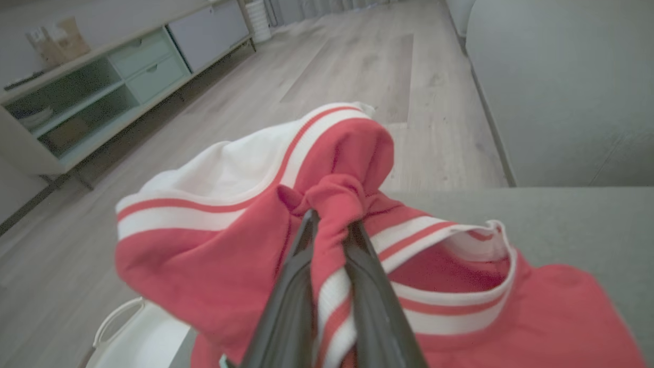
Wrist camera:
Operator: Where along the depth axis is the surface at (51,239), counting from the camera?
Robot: About 107.7 centimeters.
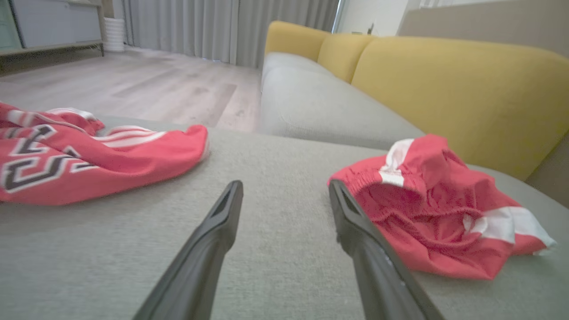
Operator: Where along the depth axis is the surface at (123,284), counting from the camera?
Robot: About 14.5 centimeters.
